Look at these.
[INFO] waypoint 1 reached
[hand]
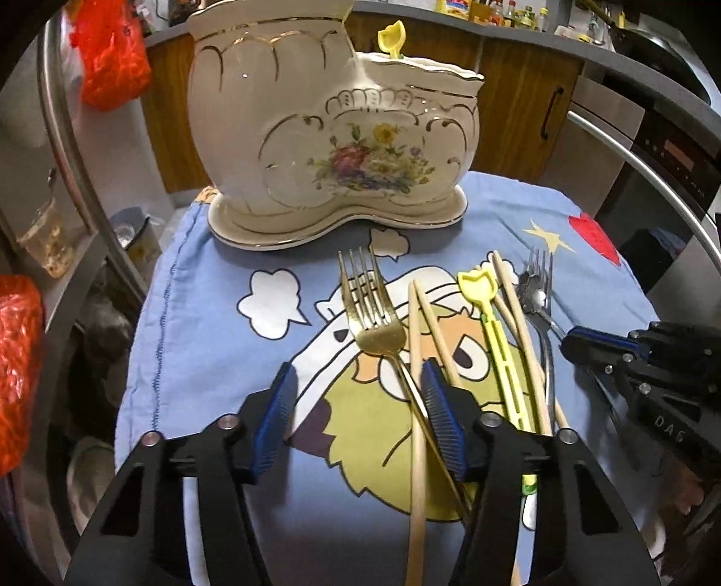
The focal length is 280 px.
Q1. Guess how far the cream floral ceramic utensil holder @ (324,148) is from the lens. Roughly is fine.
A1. ~120 millimeters

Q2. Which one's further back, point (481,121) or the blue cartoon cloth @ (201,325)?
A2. point (481,121)

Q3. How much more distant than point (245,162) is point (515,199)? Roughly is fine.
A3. ~137 millimeters

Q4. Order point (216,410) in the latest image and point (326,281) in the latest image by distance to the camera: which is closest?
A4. point (216,410) in the latest image

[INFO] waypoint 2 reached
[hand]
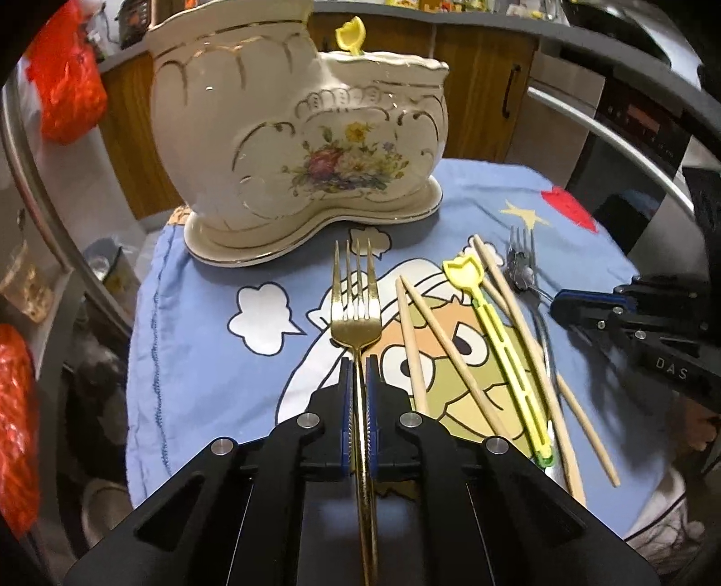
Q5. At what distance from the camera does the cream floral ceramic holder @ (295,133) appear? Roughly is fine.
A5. ~107 millimeters

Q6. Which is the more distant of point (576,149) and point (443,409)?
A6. point (576,149)

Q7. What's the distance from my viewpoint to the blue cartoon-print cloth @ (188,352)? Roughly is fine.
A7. ~127 millimeters

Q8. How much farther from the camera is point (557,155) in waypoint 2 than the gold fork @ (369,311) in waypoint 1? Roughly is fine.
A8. 271 millimeters

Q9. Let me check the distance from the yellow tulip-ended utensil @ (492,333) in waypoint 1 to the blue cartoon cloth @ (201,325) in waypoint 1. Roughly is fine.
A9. ~163 millimeters

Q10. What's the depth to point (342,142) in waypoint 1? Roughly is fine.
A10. ~122 millimeters

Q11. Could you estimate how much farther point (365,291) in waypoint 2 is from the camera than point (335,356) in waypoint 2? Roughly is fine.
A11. ~24 millimeters

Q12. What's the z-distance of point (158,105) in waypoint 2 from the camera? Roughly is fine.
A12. ~77 millimeters

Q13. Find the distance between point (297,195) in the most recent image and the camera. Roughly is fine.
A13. ~139 millimeters

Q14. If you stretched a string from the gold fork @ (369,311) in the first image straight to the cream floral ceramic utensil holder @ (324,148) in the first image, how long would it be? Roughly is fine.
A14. ~89 millimeters

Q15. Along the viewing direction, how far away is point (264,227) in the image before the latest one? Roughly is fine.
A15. ~155 millimeters

